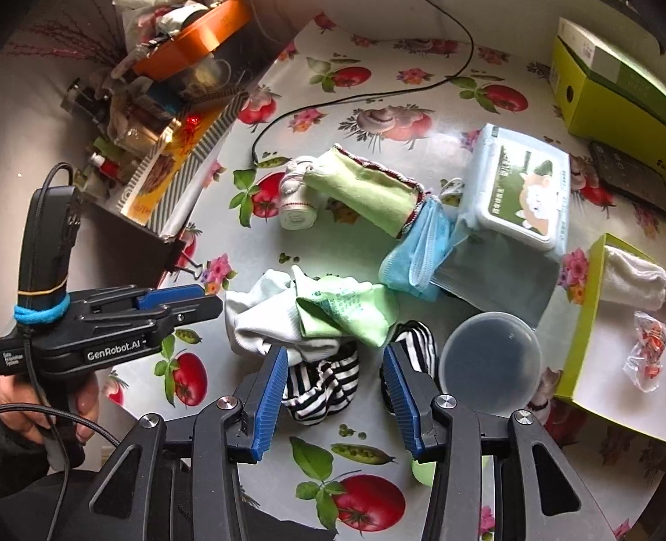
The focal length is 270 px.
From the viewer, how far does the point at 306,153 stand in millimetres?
329

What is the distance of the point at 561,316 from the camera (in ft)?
0.567

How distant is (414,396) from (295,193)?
0.223 meters

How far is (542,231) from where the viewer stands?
0.468 feet

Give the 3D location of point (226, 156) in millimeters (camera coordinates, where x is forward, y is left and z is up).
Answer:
(369, 164, 177)

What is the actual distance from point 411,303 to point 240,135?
35.3 cm

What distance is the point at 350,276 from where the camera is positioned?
9.98 inches

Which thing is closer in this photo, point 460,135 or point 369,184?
point 369,184

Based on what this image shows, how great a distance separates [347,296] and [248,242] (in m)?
0.173

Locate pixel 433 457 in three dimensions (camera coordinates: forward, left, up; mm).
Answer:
(63, -31, -56)

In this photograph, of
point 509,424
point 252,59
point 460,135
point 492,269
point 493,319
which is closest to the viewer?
point 509,424

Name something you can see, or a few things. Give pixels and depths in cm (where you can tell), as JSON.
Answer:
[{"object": "black-and-white striped sock", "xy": [321, 384], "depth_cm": 19.6}, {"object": "light green sock", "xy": [347, 307], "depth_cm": 18.9}, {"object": "rolled green cloth", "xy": [365, 188], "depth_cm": 23.3}, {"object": "blue face mask", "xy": [415, 256], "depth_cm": 21.2}, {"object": "yellow-green box", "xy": [585, 333]}, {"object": "clear plastic lid", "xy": [487, 359]}]

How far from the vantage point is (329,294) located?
18.4 centimetres

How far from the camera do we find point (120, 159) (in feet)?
1.682

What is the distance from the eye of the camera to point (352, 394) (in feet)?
0.686

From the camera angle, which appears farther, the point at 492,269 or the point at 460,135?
the point at 460,135

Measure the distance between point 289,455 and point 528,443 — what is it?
22.9 cm

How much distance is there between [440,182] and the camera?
0.254 metres
